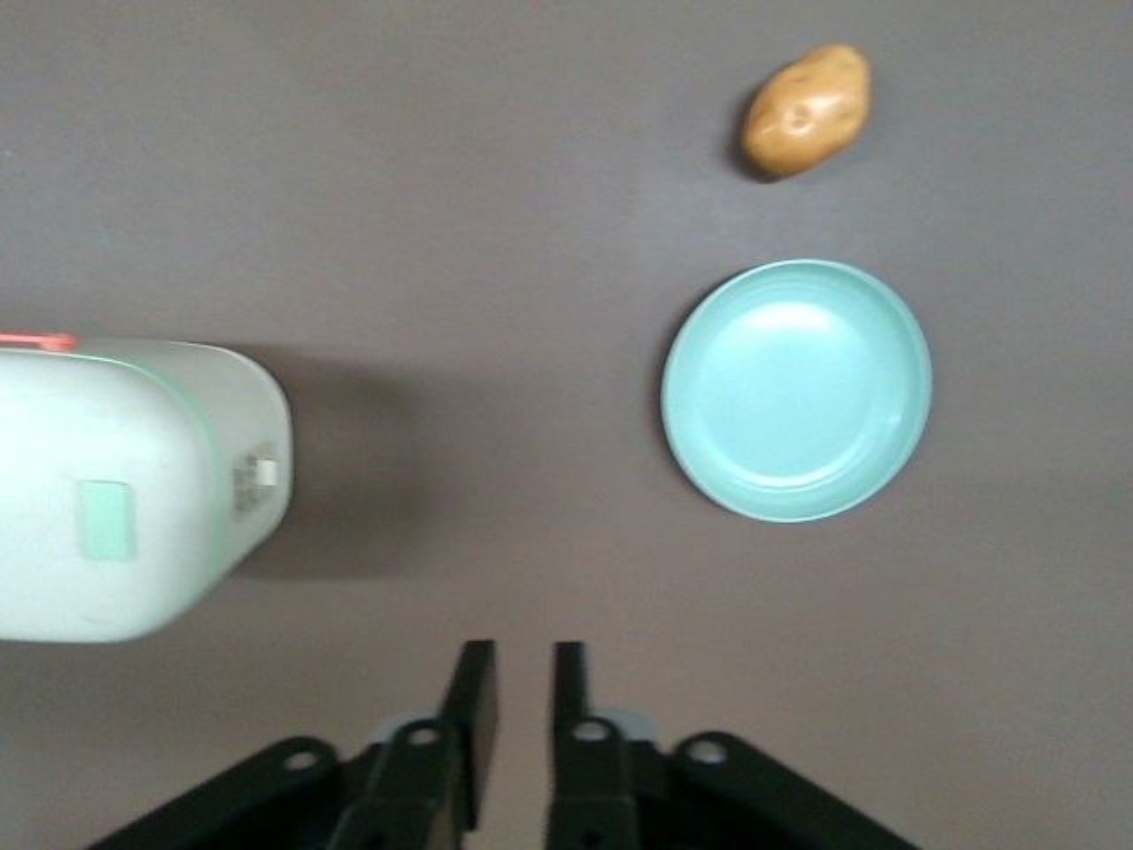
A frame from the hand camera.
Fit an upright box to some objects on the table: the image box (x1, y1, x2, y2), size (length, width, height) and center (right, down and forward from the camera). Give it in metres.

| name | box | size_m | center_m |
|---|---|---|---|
| brown potato | [742, 44, 869, 177] | [0.091, 0.063, 0.051] | [0.162, -0.212, 0.468] |
| turquoise plate | [662, 260, 931, 522] | [0.198, 0.194, 0.020] | [0.173, -0.023, 0.520] |

